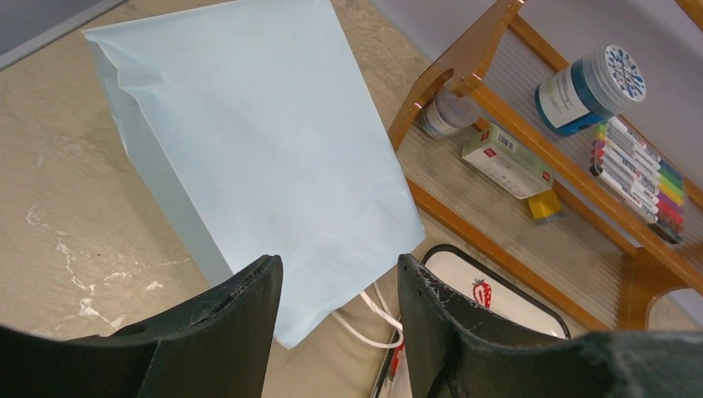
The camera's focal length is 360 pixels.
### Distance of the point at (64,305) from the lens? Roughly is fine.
280 mm

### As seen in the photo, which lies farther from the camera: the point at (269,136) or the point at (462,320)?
the point at (269,136)

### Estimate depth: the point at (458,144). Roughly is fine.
504 mm

